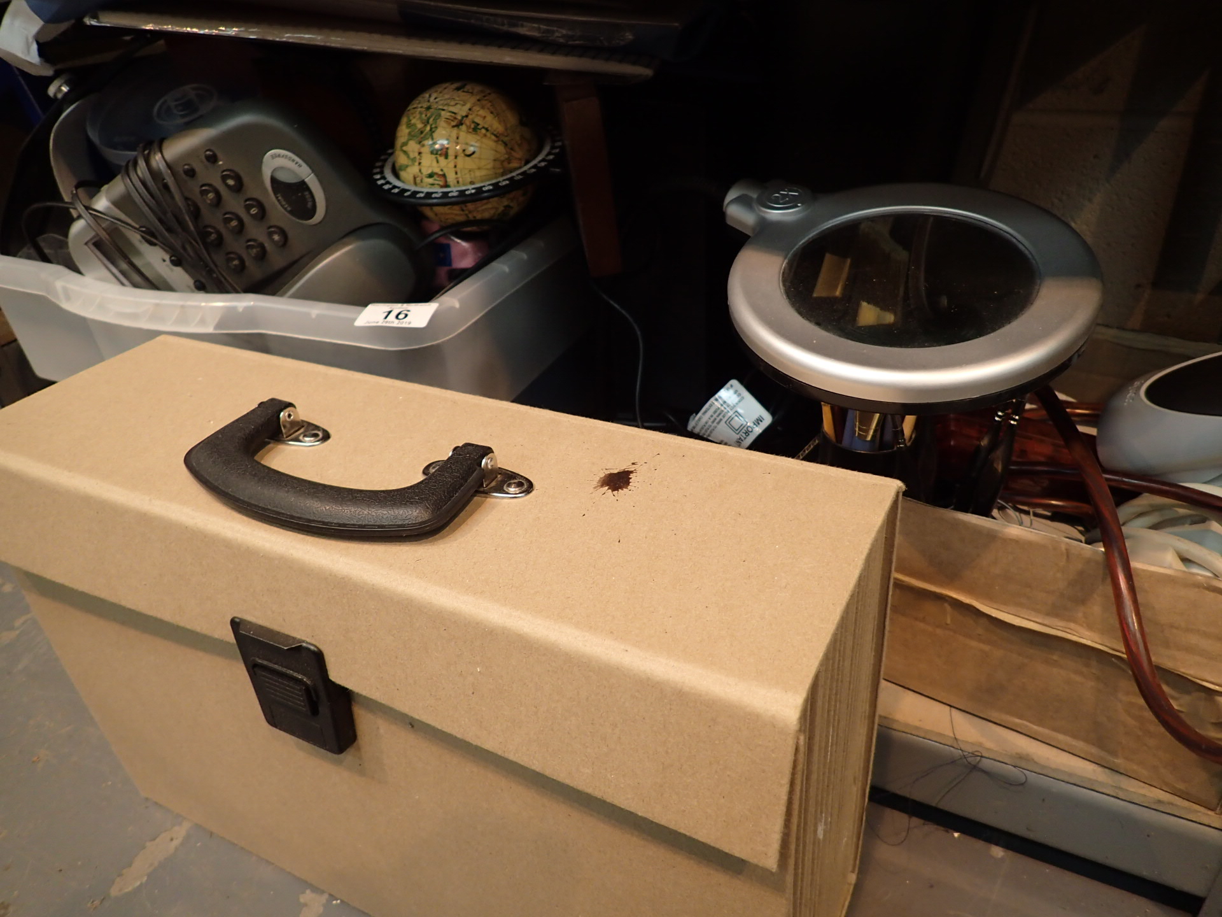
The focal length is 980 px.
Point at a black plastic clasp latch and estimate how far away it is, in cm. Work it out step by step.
Position in the image: (294, 688)
Edges: (235, 618), (347, 747)
Apparent size = √((347 - 235)² + (747 - 618)²) = 171 px
True size ≈ 7.3 cm
Depth = focal length · true size / apparent size = 980 · 7.3 / 171 = 41.8 cm
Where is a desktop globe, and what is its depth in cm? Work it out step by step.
Position in the image: (463, 148)
Edges: (415, 98), (522, 207)
Apparent size = √((522 - 415)² + (207 - 98)²) = 153 px
True size ≈ 8.9 cm
Depth = focal length · true size / apparent size = 980 · 8.9 / 153 = 57.0 cm
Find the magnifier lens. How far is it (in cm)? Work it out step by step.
Position in the image: (911, 279)
Edges: (781, 281), (1038, 279)
Apparent size = √((1038 - 781)² + (281 - 279)²) = 257 px
True size ≈ 12.2 cm
Depth = focal length · true size / apparent size = 980 · 12.2 / 257 = 46.5 cm
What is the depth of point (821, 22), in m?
0.559
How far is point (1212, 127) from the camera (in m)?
0.623
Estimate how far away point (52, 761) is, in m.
0.632
